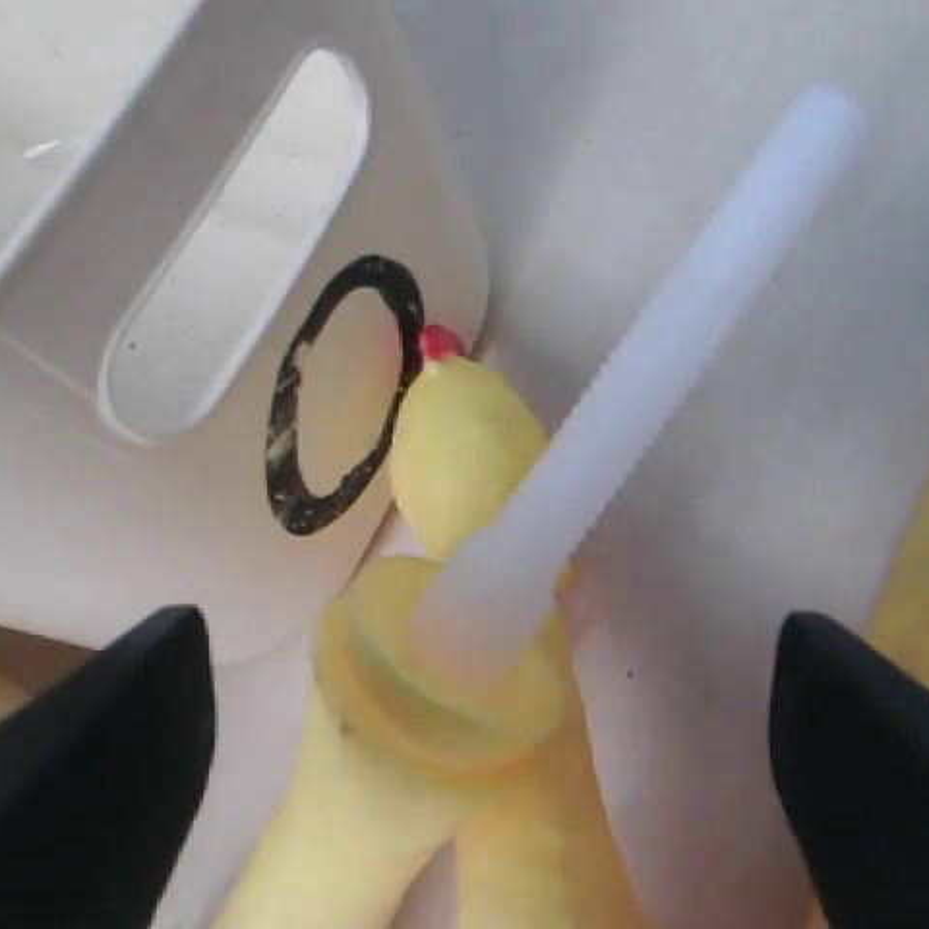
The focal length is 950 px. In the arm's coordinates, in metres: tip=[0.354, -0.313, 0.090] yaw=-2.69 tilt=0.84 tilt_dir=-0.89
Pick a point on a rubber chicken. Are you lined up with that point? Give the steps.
Rubber chicken: pixel (540, 866)
Spot straight below the gripper: (530, 700)
Offset right in the image ≈ -0.002 m
Offset up in the image ≈ -0.021 m
Image right, in the arm's axes = (cos(yaw), sin(yaw)) = (cos(-2.69), sin(-2.69)) = (-0.900, -0.436)
Image up, in the arm's axes = (-sin(yaw), cos(yaw)) = (0.436, -0.900)
Move = offset right × image right + offset up × image up = -0.002 × (-0.900, -0.436) + (-0.021) × (0.436, -0.900) = (-0.007, 0.020) m
Target = tip + move = (0.354, -0.313) + (-0.007, 0.020) = (0.347, -0.293) m
Length of the move = √((-0.007)² + 0.020²) = 0.021 m
Lined up (within 0.02 m)? 0.021 ≥ 0.02, so no
